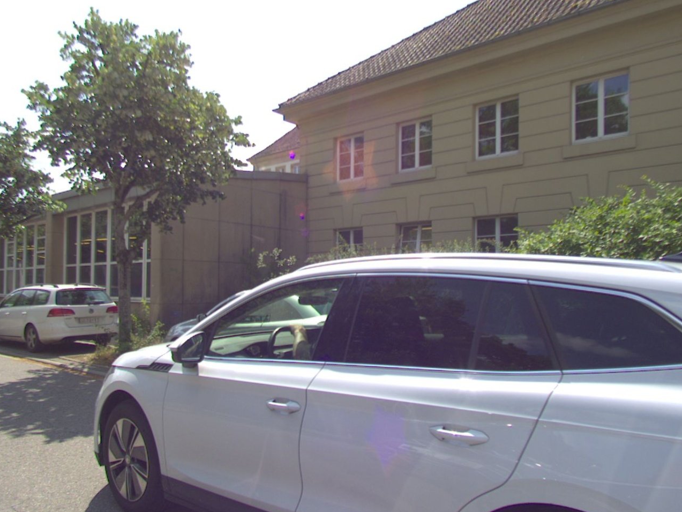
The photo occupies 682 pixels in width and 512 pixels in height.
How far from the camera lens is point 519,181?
14.6 metres

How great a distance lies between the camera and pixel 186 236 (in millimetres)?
15432

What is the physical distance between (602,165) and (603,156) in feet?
0.70

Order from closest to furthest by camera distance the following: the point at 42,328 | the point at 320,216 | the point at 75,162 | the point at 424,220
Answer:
1. the point at 75,162
2. the point at 42,328
3. the point at 424,220
4. the point at 320,216

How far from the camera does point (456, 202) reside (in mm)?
15740

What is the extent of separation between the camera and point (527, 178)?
14.5 metres

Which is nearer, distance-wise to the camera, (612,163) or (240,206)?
(612,163)

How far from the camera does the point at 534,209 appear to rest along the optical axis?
564 inches

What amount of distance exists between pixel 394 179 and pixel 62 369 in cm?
1109

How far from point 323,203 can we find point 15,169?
31.6 feet

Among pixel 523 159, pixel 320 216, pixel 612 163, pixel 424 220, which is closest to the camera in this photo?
pixel 612 163

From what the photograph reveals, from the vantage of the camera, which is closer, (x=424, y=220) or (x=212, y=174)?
(x=212, y=174)

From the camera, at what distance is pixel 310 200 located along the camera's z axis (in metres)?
19.4

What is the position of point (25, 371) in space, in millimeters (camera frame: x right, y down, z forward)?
(-5574, 1981, 9045)

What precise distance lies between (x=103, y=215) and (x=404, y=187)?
12668 mm

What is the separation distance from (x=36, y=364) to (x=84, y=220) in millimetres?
12279

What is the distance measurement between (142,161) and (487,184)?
9.27 meters

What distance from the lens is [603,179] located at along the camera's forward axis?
13.3 m

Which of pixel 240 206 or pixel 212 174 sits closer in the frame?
pixel 212 174

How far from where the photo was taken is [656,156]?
498 inches

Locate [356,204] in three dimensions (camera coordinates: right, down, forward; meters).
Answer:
(0.50, -1.68, 18.03)

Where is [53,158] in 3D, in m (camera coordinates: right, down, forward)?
(-5.74, -1.90, 10.42)

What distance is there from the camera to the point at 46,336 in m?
10.9
